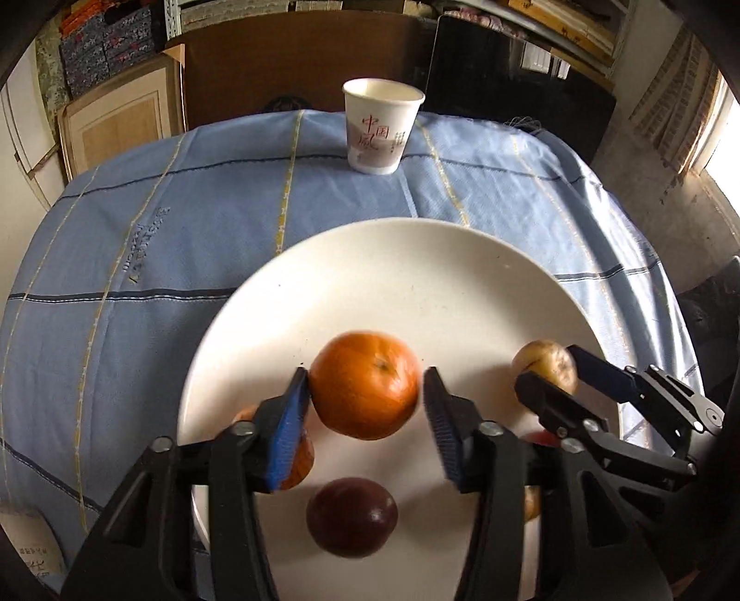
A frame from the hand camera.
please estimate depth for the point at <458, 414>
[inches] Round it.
around 3 inches
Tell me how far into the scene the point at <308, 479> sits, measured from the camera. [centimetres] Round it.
around 12 centimetres
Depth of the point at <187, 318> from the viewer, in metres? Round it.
around 0.16 metres
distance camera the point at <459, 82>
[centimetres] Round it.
around 75 centimetres
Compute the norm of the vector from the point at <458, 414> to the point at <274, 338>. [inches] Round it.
around 4 inches
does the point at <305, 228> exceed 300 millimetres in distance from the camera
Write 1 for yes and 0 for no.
0
